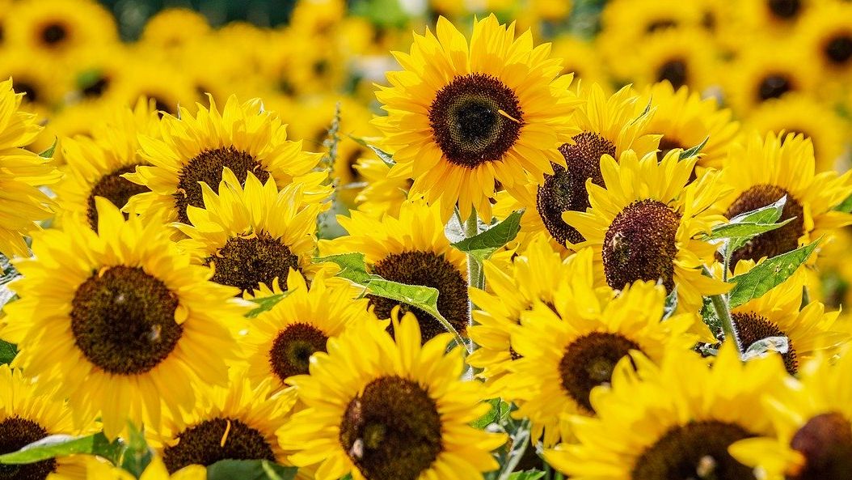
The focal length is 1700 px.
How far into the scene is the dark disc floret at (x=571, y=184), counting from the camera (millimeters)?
It's about 1293 millimeters away.
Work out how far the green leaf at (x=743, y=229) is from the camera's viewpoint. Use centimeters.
Looks like 115.6 centimeters.
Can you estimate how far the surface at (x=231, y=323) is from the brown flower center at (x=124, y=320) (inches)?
The distance is about 2.8 inches.
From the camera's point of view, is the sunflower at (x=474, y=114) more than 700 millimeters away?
Yes
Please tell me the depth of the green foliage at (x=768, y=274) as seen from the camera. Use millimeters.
1211 millimeters or so.
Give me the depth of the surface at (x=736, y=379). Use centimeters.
I'd say 99.6 centimeters.
